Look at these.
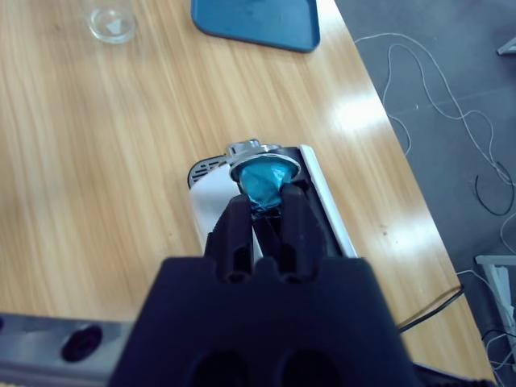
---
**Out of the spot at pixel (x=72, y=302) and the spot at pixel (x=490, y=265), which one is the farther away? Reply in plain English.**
The spot at pixel (x=490, y=265) lies farther out.

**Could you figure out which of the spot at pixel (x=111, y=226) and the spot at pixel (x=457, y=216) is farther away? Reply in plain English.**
The spot at pixel (x=457, y=216) is further.

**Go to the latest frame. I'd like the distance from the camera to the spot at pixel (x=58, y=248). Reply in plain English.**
About 290 mm from the camera.

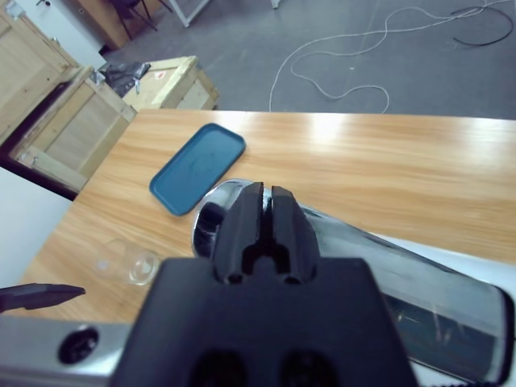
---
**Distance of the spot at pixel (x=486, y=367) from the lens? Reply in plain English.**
Close to 105 mm.

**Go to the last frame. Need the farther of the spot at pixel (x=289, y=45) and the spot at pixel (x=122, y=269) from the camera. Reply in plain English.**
The farther one is the spot at pixel (x=289, y=45).

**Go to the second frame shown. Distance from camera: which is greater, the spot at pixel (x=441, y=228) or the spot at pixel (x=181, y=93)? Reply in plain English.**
The spot at pixel (x=181, y=93) is further away.

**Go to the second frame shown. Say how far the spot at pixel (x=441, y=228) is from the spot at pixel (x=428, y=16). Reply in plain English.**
Estimated: 2047 mm.

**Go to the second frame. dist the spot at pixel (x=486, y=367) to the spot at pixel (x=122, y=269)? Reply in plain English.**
The distance is about 574 mm.

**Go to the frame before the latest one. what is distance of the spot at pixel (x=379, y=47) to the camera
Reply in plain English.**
Roughly 1596 mm.

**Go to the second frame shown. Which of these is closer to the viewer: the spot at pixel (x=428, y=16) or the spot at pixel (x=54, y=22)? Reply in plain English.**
The spot at pixel (x=428, y=16) is nearer the lens.

